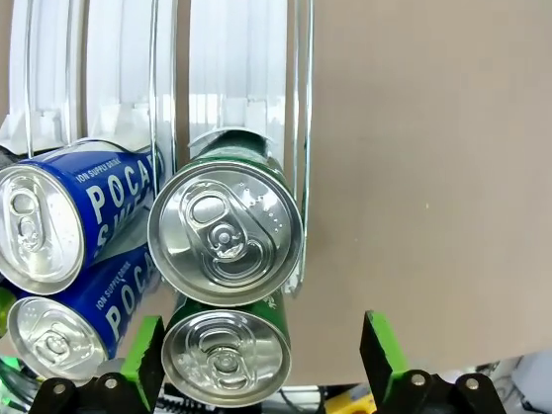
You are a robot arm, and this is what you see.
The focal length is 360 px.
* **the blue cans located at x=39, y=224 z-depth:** 4 inches
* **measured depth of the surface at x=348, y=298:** 11 inches
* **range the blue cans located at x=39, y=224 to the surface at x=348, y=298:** 10 inches
